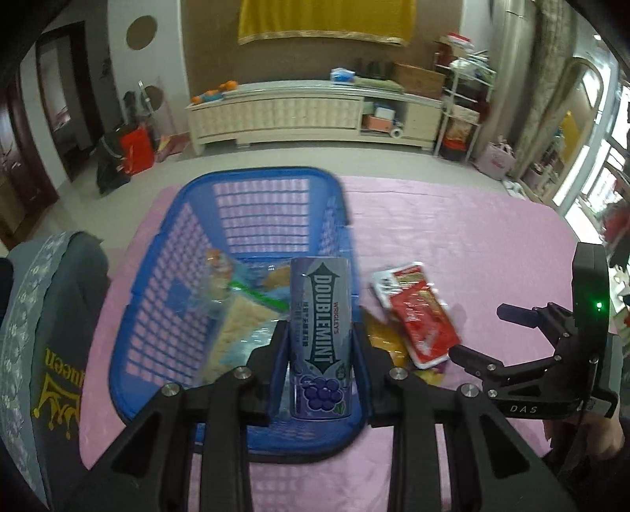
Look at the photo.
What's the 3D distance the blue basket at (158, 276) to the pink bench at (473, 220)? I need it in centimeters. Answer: 47.3 cm
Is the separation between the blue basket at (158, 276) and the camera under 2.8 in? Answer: No
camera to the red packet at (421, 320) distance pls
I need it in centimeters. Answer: 23.7 cm
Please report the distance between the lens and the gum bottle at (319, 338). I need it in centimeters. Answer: 10.4 cm
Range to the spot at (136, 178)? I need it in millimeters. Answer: 1172 mm
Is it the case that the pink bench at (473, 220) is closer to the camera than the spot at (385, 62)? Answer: Yes
